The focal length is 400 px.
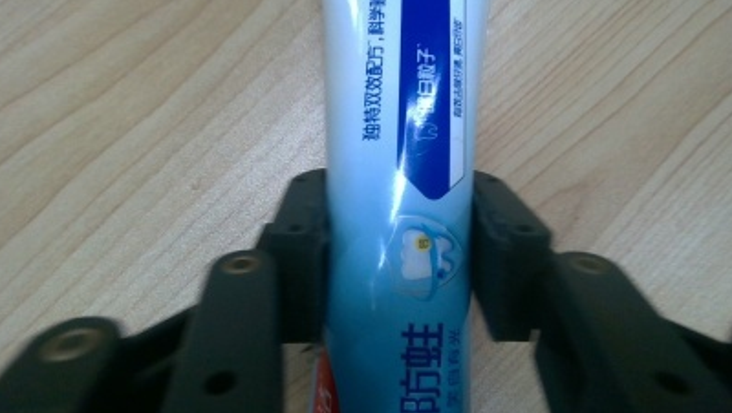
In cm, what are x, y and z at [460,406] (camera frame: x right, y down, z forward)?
(1.9, 4.1, 8.0)

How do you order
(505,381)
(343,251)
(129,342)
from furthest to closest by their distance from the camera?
(505,381)
(343,251)
(129,342)

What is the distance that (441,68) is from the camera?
0.267ft

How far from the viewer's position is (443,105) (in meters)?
0.081

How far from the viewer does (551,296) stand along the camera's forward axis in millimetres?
67

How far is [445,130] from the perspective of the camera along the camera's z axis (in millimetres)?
81

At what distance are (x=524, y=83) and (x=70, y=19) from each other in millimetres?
137

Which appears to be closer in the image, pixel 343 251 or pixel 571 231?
pixel 343 251

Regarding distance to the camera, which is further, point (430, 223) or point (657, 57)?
point (657, 57)

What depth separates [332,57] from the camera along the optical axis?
3.43 inches

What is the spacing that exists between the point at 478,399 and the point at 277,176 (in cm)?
8.5

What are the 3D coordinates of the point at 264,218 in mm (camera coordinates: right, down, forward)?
(-29, 3, 115)

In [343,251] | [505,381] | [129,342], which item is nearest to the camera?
[129,342]

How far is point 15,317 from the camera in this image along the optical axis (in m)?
0.110

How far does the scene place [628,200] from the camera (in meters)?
0.117

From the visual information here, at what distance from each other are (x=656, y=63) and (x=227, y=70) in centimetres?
13.1

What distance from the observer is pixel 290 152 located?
0.117 metres

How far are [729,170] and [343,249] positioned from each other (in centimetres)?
12.2

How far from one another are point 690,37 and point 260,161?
0.138 metres

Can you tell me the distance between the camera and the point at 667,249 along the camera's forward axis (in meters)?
0.116

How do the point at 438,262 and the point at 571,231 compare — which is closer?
the point at 438,262

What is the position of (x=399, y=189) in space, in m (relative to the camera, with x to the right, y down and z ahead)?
(0.007, -0.003, 0.080)

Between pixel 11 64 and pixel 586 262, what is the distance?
159 millimetres
